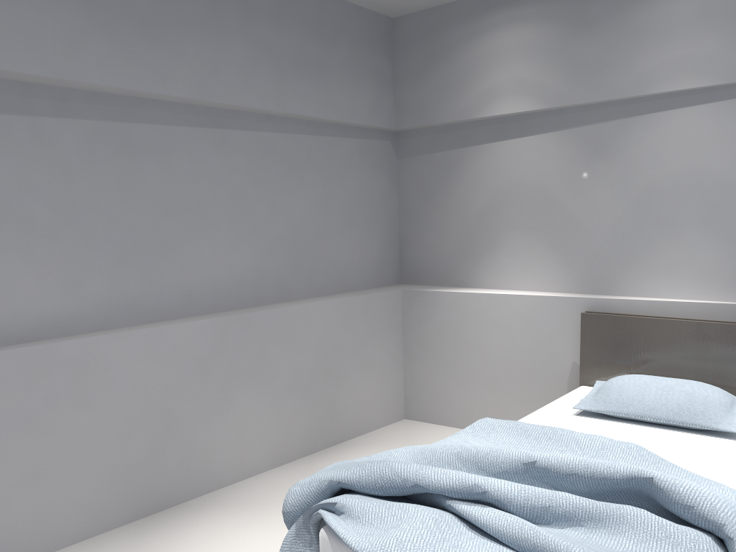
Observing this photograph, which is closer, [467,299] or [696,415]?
[696,415]

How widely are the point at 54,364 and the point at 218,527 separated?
3.38ft

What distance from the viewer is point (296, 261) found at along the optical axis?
3887 mm

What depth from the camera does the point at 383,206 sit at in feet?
14.8

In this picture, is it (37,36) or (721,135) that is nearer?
(37,36)

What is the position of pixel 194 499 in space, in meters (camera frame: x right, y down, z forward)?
(-0.88, 1.13, 3.22)

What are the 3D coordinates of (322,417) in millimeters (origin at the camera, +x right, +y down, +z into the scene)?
(-275, 855, 3841)

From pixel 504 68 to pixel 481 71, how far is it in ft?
0.52

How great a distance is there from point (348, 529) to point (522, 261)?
252 centimetres

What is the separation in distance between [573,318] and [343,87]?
6.52 ft

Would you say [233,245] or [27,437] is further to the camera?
[233,245]

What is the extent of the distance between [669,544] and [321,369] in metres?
2.36

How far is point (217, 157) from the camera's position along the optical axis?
11.2ft

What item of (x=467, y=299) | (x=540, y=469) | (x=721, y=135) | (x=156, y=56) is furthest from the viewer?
(x=467, y=299)

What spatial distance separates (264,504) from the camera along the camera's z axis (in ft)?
10.3

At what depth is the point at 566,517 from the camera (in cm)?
185

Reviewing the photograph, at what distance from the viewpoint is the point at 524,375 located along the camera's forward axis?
153 inches

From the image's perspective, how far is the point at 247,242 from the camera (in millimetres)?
3598

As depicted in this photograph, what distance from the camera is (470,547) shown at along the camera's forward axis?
1784mm

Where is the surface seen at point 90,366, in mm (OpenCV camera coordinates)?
(-1226, 399, 2819)

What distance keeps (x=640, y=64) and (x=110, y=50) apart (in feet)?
8.74

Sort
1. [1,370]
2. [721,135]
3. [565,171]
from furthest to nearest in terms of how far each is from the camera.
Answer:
[565,171] > [721,135] > [1,370]

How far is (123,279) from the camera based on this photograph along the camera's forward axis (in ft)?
9.98
